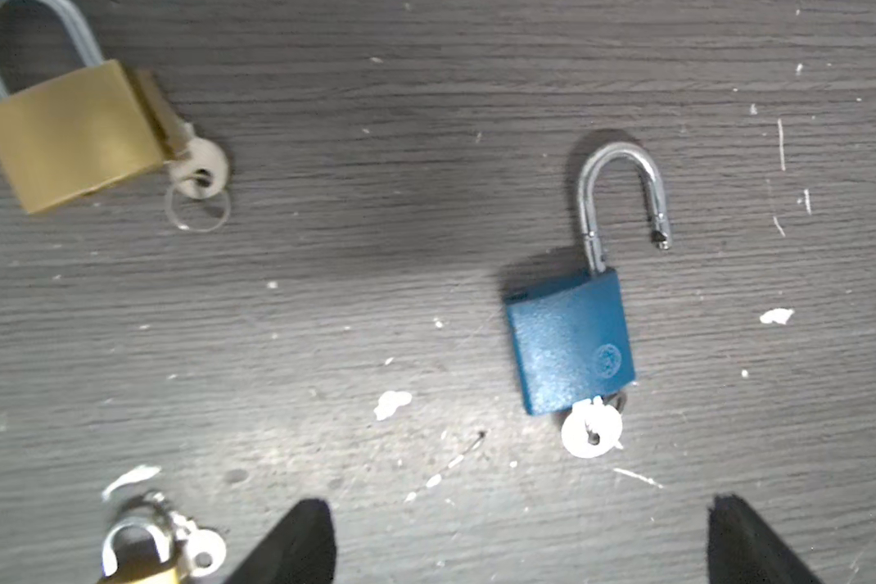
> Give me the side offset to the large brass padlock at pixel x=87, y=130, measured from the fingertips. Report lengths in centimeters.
Left 10.6 centimeters
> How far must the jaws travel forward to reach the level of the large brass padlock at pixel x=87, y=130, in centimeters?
7.3 centimeters
